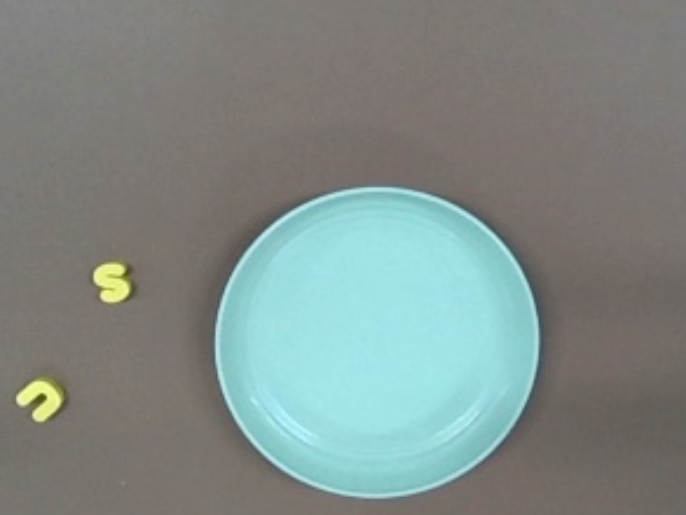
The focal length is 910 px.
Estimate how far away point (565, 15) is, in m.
0.54
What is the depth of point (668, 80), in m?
0.55
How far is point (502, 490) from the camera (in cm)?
61.0
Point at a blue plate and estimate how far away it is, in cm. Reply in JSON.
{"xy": [375, 319], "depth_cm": 57.5}
